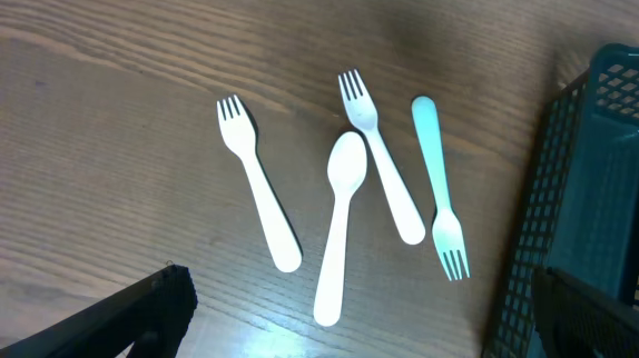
To line the gripper up with the white spoon @ <347, 158>, it needs to move 0.8 cm to the left.
Looking down the gripper's axis, the fingertips are behind the white spoon @ <347, 158> by 20.8 cm.
